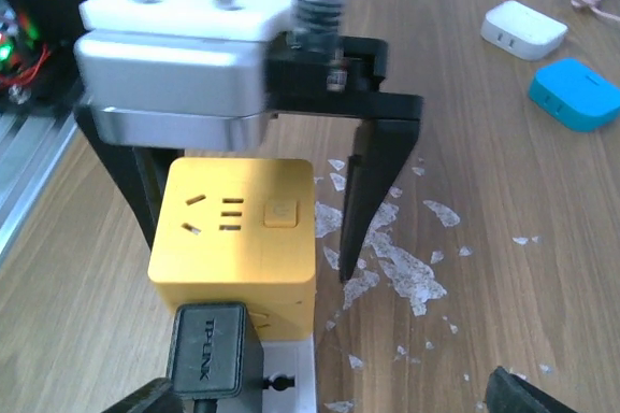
Relative to my fingers, the black TP-Link plug is on my left.
Ignoring sideways offset, the white cube charger is ahead of the fingertips along the gripper's pointing direction by 353 millimeters.
The TCP, moving up or down in the tool frame to center on the yellow cube adapter, needs to go 11 millimeters up.
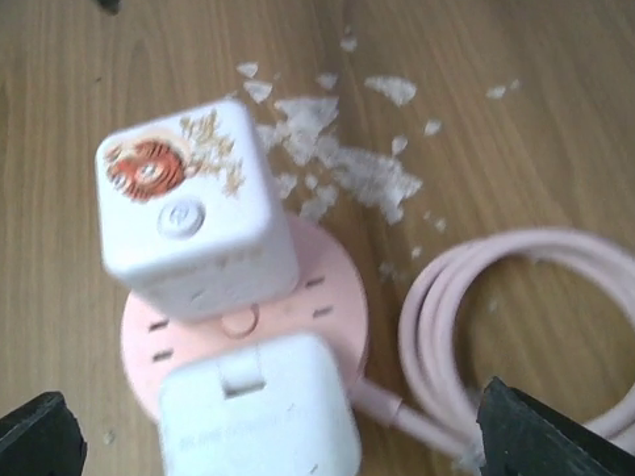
Relative to my fingers, the pink round socket at pixel x=326, y=305 is on my right.
Ignoring sideways offset, the pink round socket at pixel x=326, y=305 is ahead of the fingertips along the gripper's pointing direction by 98 millimeters.
